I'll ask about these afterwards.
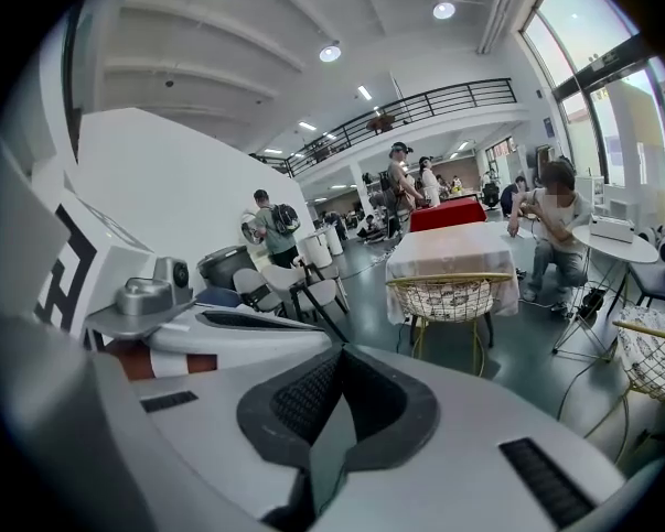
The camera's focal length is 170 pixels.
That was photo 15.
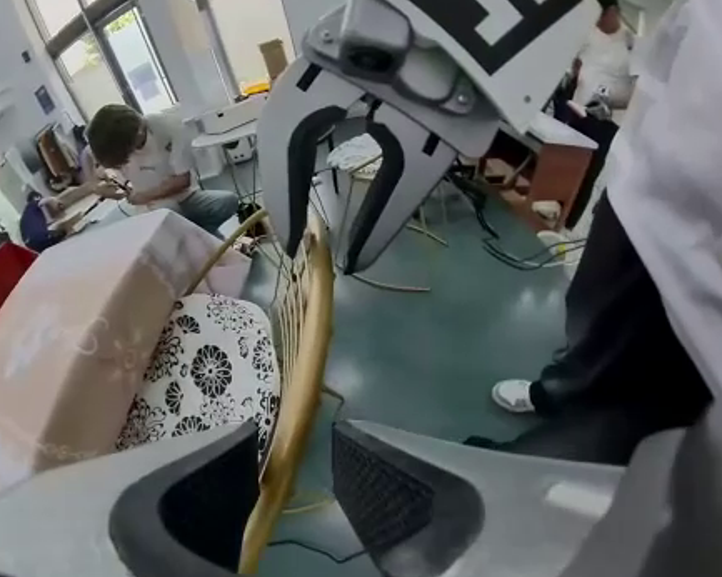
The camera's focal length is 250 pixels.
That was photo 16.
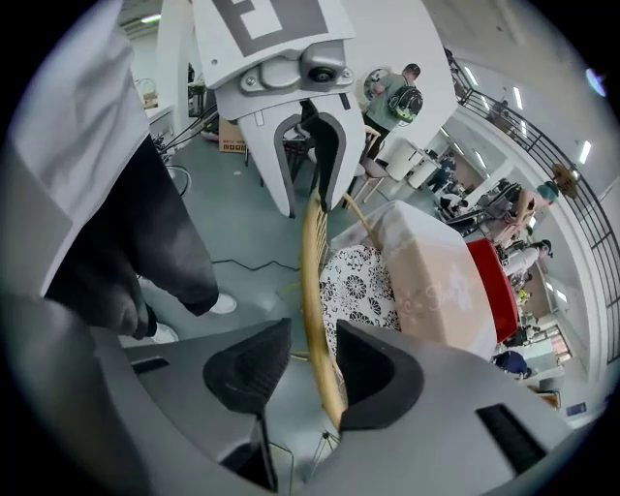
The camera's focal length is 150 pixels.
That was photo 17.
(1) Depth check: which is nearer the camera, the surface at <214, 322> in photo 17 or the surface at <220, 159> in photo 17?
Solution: the surface at <214, 322> in photo 17
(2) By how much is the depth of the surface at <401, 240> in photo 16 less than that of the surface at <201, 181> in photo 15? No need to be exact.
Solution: 2 feet
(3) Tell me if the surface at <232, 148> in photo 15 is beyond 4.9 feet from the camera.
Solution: yep
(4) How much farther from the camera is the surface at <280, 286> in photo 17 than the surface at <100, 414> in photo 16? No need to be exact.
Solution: 2 feet
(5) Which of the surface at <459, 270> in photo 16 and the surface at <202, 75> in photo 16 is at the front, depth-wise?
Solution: the surface at <459, 270> in photo 16
